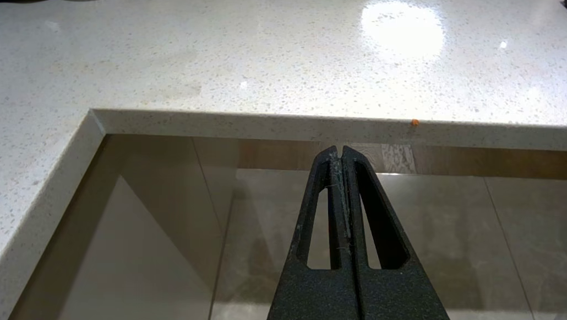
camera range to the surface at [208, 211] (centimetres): 94.1
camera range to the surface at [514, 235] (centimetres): 122.5
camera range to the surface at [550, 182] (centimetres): 137.5
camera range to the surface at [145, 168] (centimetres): 55.7
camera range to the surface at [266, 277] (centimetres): 115.7
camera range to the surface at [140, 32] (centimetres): 50.2
